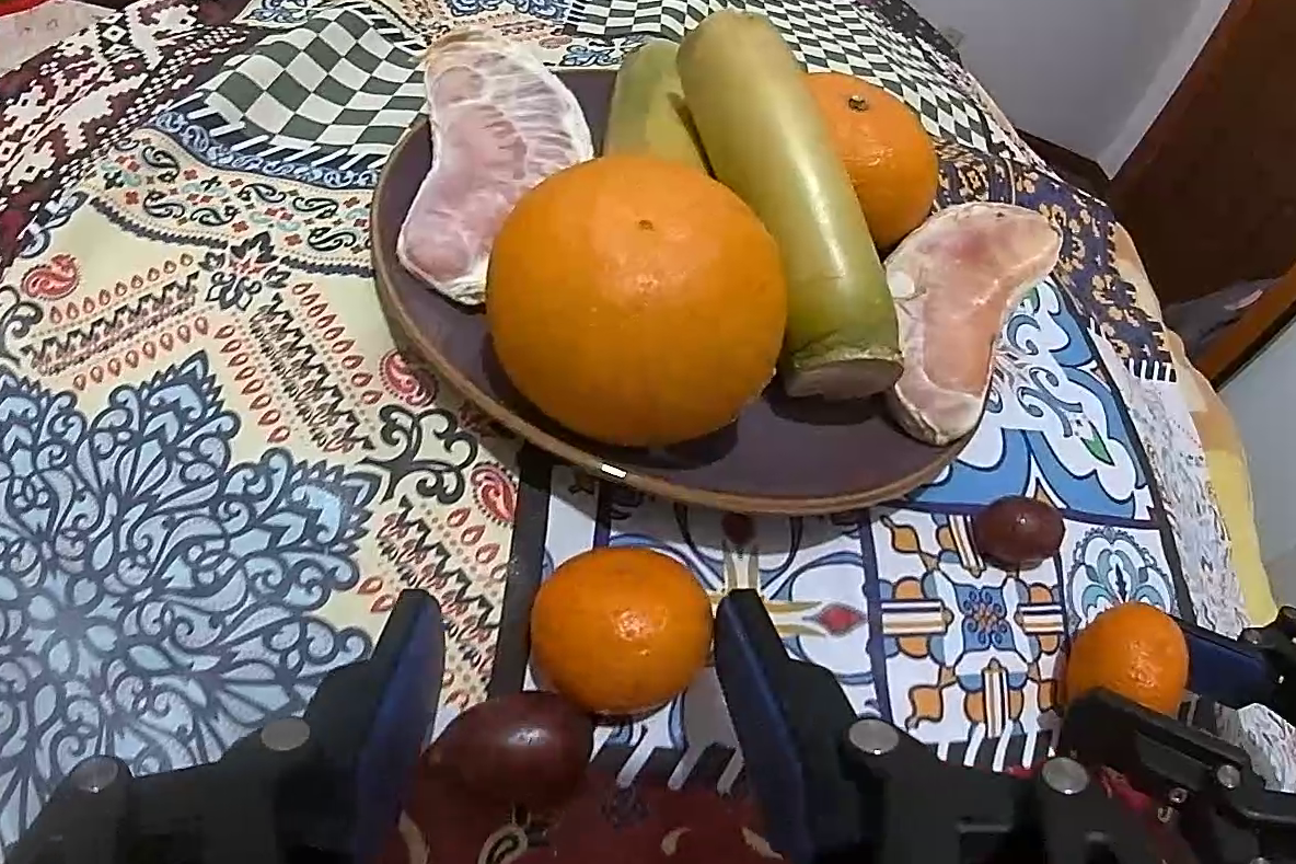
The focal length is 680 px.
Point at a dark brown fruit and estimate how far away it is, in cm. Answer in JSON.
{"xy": [510, 744], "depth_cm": 10.5}
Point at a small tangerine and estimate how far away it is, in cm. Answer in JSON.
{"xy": [622, 629], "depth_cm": 11.2}
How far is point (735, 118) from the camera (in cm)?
16.2
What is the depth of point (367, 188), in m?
0.19
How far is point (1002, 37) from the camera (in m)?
1.30
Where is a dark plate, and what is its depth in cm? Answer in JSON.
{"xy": [756, 475], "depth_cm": 14.5}
